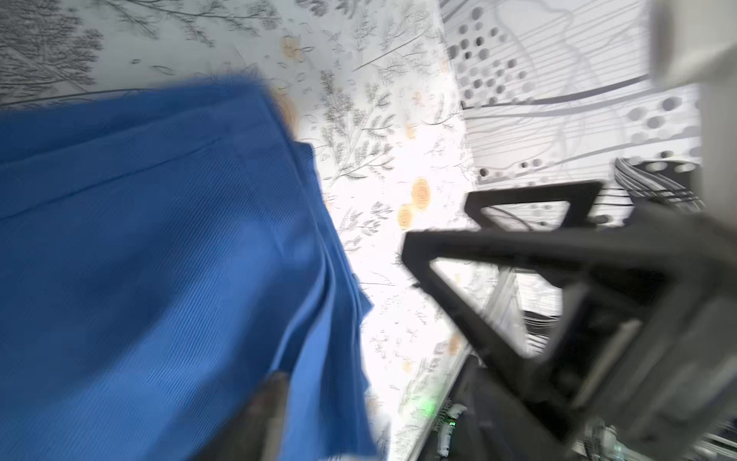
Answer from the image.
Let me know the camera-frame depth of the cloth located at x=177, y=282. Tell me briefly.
About 0.132 m.
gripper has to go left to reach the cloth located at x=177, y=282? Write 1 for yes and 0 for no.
1
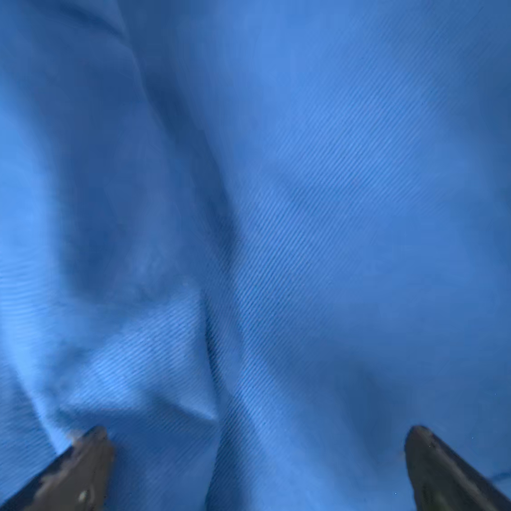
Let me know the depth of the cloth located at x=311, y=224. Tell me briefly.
About 0.104 m.
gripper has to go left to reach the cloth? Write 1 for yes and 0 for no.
0
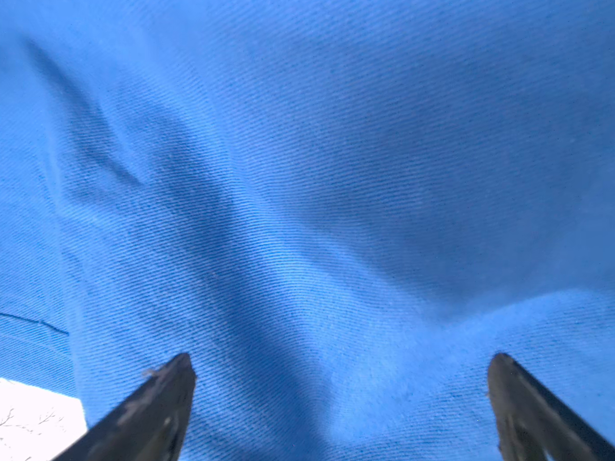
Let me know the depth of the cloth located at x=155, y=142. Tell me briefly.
About 0.121 m.
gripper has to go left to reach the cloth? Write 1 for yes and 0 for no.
1
